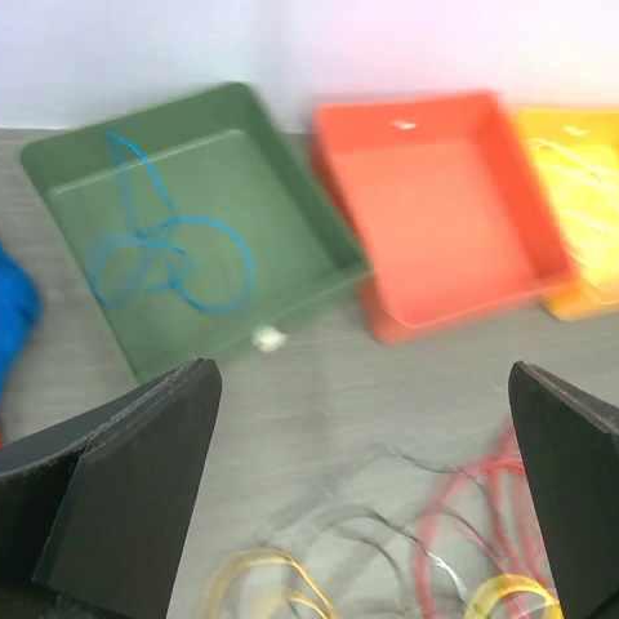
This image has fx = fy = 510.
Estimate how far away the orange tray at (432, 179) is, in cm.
45.6
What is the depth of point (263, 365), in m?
0.40
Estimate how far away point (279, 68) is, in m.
0.41
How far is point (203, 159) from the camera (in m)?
0.44
